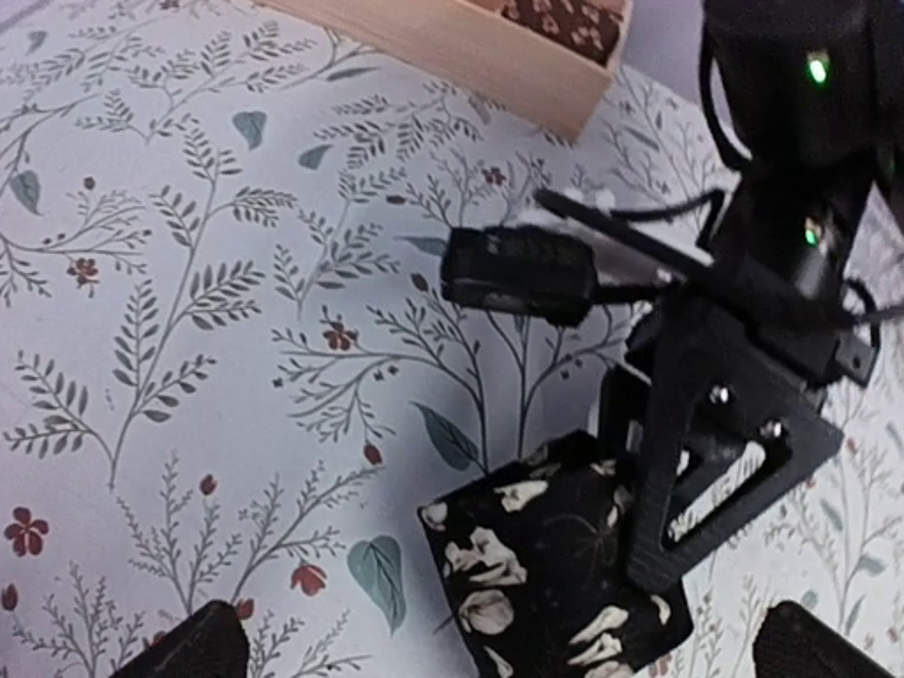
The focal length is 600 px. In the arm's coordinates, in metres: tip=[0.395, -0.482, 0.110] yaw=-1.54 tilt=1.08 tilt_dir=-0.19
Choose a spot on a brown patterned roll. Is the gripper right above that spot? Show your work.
Brown patterned roll: pixel (548, 7)
Where the gripper would land: (382, 665)
Error right in the picture ≈ 0.045 m
Error up in the picture ≈ 0.336 m
Picture right, in the arm's axes = (cos(yaw), sin(yaw)) = (cos(-1.54), sin(-1.54)) = (0.031, -1.000)
Picture up, in the arm's axes = (-sin(yaw), cos(yaw)) = (1.000, 0.031)
Move = error right × picture right + error up × picture up = 0.045 × (0.031, -1.000) + 0.336 × (1.000, 0.031) = (0.337, -0.035) m
Goal = tip + move = (0.395, -0.482) + (0.337, -0.035) = (0.732, -0.517) m
Distance to move = √(0.337² + (-0.035)²) = 0.339 m
Lined up (within 0.02 m)? 0.339 ≥ 0.02, so no
